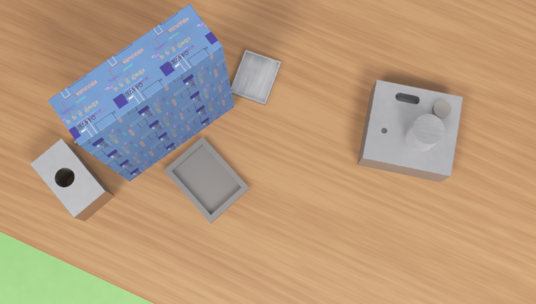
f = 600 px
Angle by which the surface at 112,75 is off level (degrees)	0 deg
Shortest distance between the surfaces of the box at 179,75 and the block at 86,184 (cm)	2.9 centimetres
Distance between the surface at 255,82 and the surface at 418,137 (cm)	25.3 centimetres
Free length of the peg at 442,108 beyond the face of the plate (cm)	0.9 centimetres
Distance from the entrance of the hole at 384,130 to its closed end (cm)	0.9 centimetres
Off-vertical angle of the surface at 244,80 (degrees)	90 deg
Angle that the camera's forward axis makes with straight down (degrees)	12 deg
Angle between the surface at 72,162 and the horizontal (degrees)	0 deg
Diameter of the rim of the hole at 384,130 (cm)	0.8 centimetres
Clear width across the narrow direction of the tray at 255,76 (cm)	5.1 centimetres
